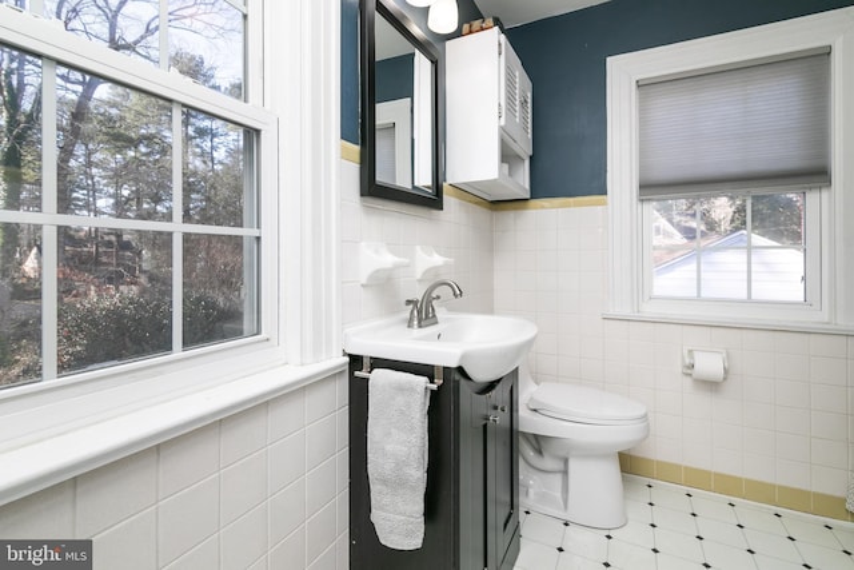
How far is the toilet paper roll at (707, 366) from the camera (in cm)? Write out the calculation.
Opposite edges: (691, 370), (726, 370)
Actual size ≈ 16.5 cm
Size in the image = 726 - 691 = 35 px
Focal length ≈ 400 px
Depth = focal length · actual size / size in the image = 400 · 16.5 / 35 = 188.6 cm
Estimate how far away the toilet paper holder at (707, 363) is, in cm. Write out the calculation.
Opposite edges: (681, 366), (728, 366)
Actual size ≈ 22.3 cm
Size in the image = 728 - 681 = 47 px
Depth = focal length · actual size / size in the image = 400 · 22.3 / 47 = 189.8 cm
